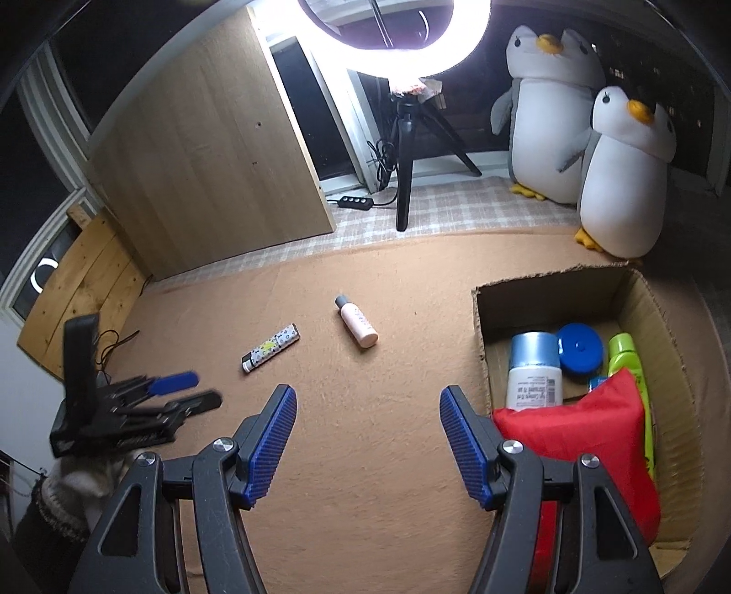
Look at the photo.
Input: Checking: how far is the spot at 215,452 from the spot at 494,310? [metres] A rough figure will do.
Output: Approximately 0.23 metres.
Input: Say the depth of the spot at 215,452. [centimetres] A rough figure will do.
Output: Roughly 7 centimetres.
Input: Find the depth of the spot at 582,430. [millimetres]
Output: Somewhere near 111 millimetres.
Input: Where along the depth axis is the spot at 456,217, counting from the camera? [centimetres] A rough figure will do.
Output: The camera is 37 centimetres from the spot at 456,217.
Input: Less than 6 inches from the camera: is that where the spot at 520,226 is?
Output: no
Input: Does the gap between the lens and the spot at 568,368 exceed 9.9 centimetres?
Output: yes
